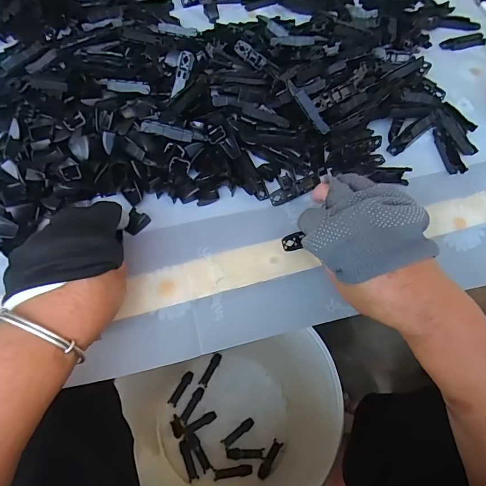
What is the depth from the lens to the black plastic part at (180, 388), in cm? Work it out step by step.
Edges: (191, 371), (170, 404)
True span across the line of sight ≈ 7.7 cm
Apparent span = √((191 − 170)² + (404 − 371)²) = 39 px
Focal length ≈ 390 px
Distance = focal length × true span / apparent span = 390 × 7.7 / 39 = 77.0 cm
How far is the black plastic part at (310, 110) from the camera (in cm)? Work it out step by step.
Edges: (287, 79), (327, 133)
True span across the line of sight ≈ 6.8 cm
Apparent span = √((327 − 287)² + (133 − 79)²) = 67 px
Distance = focal length × true span / apparent span = 390 × 6.8 / 67 = 39.6 cm
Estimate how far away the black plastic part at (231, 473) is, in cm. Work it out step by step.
Edges: (214, 474), (252, 469)
True span across the line of sight ≈ 7.1 cm
Apparent span = √((252 − 214)² + (474 − 469)²) = 38 px
Distance = focal length × true span / apparent span = 390 × 7.1 / 38 = 72.9 cm
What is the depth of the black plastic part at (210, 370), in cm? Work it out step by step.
Edges: (219, 353), (201, 386)
True span across the line of sight ≈ 7.6 cm
Apparent span = √((219 − 201)² + (386 − 353)²) = 38 px
Distance = focal length × true span / apparent span = 390 × 7.6 / 38 = 78.0 cm
